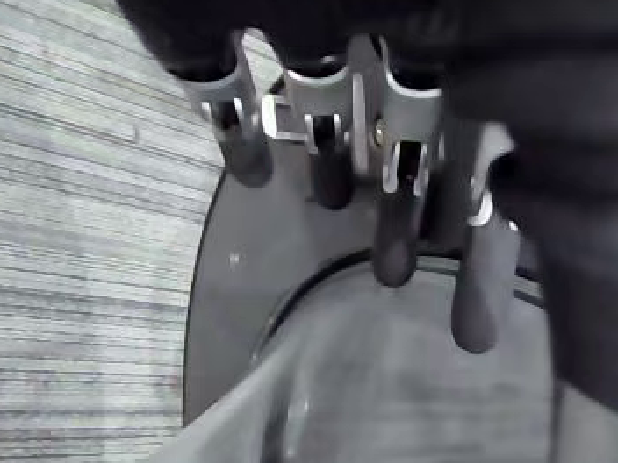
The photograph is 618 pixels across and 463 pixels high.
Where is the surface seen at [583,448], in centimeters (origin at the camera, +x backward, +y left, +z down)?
(-6.6, -3.7, 3.0)

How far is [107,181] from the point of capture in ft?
2.351

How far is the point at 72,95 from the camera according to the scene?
2.382ft

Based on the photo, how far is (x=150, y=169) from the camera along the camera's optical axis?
0.739 metres

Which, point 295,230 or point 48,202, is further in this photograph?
point 48,202

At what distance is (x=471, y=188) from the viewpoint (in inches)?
5.27

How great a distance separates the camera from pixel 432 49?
72 millimetres

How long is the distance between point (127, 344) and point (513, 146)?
685 mm

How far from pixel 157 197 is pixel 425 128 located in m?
0.645

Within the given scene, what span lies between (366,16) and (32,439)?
68.7 centimetres

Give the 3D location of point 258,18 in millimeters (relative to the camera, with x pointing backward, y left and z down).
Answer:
(-90, 8, -34)

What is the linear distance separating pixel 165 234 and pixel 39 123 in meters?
0.189

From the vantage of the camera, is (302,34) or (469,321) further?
(469,321)

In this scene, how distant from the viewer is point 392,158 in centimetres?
13.4

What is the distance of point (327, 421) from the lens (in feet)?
0.592

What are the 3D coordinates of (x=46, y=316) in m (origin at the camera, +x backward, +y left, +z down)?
(-0.661, 0.300, 0.101)

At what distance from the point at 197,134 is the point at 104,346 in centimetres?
30.5

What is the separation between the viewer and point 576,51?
46 mm

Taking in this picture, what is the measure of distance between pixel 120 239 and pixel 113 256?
0.024m

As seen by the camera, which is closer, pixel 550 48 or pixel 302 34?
pixel 550 48

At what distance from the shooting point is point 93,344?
0.670 metres

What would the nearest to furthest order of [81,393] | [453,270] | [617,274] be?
1. [617,274]
2. [453,270]
3. [81,393]

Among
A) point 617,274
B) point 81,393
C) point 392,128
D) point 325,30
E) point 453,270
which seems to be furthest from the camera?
point 81,393
